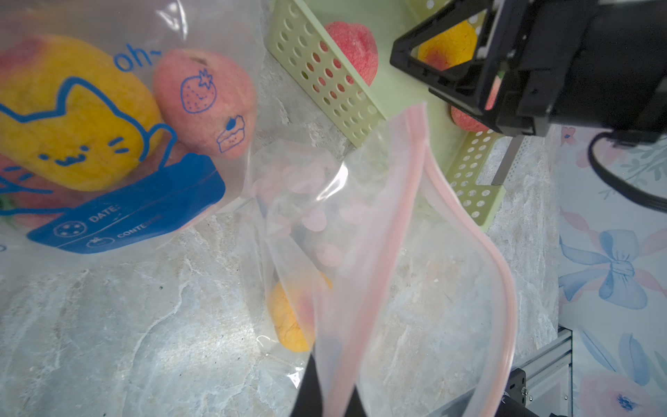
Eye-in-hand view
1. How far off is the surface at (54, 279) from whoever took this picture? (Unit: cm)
16.9 cm
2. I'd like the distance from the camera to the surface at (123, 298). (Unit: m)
0.186 m
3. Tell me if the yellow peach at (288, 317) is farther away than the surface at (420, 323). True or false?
false
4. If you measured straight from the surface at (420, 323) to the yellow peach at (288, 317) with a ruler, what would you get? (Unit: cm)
20.6 cm
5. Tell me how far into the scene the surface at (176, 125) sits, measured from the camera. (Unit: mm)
120 mm
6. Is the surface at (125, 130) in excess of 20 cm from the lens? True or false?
false
